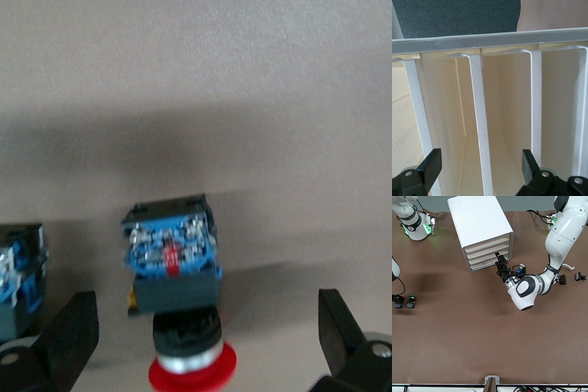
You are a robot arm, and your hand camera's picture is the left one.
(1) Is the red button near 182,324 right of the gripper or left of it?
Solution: left
